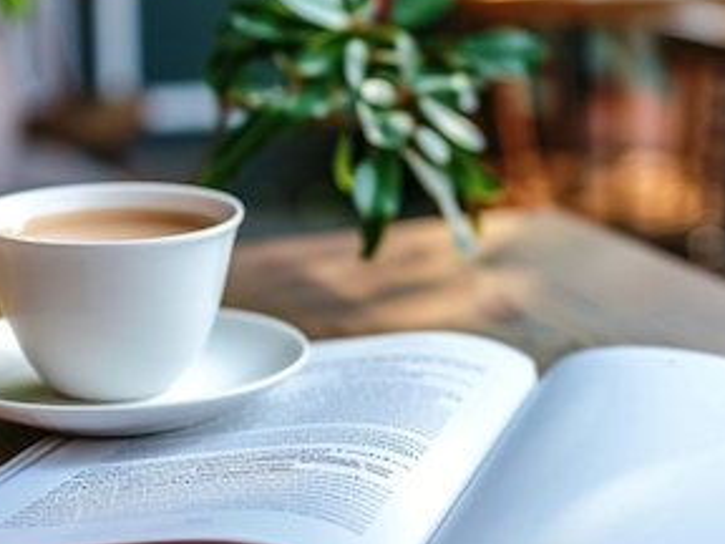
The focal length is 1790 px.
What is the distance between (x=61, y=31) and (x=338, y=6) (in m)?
3.70

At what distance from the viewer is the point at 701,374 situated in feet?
2.72

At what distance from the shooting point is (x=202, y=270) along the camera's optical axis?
32.1 inches

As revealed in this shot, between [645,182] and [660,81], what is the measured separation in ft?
0.98

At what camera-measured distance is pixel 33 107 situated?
144 inches

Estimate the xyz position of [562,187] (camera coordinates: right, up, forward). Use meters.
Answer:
(0.38, 0.16, 3.36)

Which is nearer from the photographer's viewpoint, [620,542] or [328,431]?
[620,542]

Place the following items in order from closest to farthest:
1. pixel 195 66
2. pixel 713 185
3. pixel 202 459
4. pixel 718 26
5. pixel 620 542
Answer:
pixel 620 542, pixel 202 459, pixel 718 26, pixel 713 185, pixel 195 66

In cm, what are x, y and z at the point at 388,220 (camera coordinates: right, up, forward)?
(2, 3, 103)

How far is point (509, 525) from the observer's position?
67cm

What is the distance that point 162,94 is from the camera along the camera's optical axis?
4.76m

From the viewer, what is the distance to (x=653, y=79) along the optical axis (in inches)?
140

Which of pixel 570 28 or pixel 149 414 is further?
pixel 570 28

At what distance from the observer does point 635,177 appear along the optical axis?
3.44 metres

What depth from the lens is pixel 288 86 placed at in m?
1.06

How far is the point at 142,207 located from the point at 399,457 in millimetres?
222

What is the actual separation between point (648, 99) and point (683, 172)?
0.47 m

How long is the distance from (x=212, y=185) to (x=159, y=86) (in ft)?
12.4

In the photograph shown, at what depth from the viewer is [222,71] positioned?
1.06 meters

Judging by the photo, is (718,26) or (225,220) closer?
(225,220)

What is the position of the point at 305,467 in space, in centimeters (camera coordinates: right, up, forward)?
(-2, -8, 74)

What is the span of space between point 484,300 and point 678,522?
16.7 inches

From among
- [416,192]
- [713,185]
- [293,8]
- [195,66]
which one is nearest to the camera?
[293,8]
